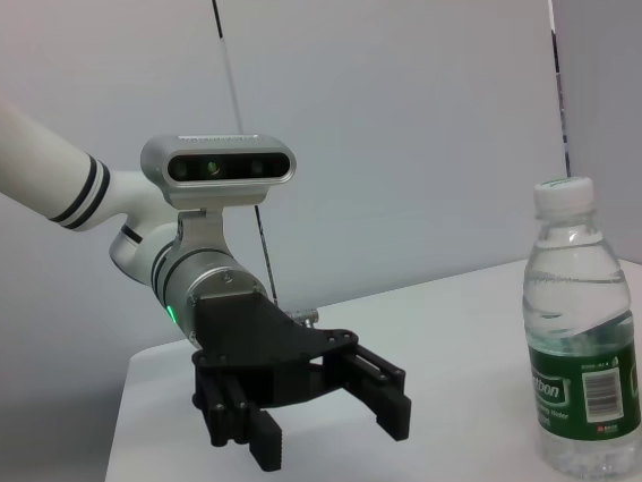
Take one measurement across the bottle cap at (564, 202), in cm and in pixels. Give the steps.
Actual size ≈ 2.1 cm
Opposite edges: (561, 180), (567, 217)
Size in pixels = √((567 − 561)² + (217 − 180)²) = 37 px
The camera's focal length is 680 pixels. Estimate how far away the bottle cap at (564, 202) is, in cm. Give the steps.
Depth = focal length × actual size / size in pixels = 680 × 2.1 / 37 = 38.6 cm
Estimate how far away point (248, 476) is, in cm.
49.9
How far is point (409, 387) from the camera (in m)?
0.595
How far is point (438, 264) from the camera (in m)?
0.906
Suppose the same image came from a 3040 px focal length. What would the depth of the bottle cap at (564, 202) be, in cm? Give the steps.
Depth = focal length × actual size / size in pixels = 3040 × 2.1 / 37 = 172.5 cm
